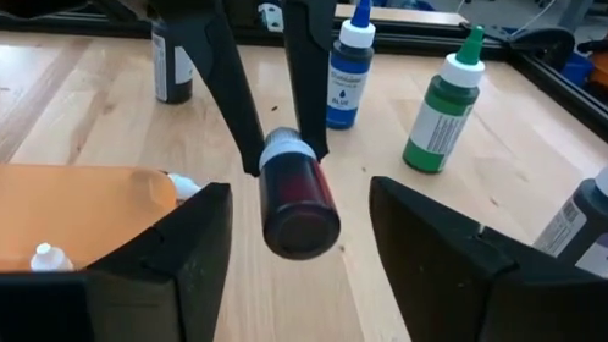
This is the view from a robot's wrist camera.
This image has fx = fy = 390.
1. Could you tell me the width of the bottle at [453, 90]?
approx. 0.033 metres
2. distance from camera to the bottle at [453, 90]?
approx. 0.278 metres
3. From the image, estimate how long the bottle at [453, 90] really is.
approx. 0.116 metres
